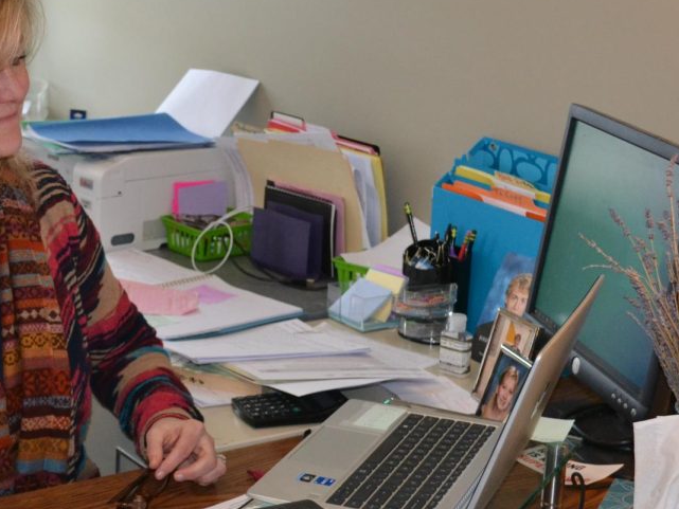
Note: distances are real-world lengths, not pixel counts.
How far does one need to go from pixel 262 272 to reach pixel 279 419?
723 mm

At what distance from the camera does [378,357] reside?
2.02 metres

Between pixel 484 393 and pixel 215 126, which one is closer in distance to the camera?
pixel 484 393

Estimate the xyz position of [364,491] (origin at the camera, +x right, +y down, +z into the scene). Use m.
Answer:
(0.03, 0.27, 1.48)

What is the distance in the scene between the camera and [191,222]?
8.47ft

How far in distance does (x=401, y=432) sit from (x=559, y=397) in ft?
1.17

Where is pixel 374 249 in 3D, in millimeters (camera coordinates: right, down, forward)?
(63, -10, 2361)

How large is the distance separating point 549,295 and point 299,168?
0.73 m

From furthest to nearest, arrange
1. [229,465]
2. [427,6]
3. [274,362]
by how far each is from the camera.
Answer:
[427,6] > [274,362] > [229,465]

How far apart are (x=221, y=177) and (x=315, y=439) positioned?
117 cm

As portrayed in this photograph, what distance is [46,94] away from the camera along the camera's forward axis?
366cm

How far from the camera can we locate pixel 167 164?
2604 millimetres

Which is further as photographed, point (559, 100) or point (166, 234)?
point (166, 234)

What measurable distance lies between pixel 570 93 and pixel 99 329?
91cm

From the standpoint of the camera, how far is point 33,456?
1.69 metres

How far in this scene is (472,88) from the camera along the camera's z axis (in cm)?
236

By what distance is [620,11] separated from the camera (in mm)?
2097

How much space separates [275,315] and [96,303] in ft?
1.39

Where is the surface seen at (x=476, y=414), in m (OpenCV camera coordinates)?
(0.18, 0.21, 1.74)

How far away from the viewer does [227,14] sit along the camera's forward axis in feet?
9.50

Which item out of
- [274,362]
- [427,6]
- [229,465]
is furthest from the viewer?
[427,6]

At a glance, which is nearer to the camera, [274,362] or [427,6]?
[274,362]

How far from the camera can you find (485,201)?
220 centimetres
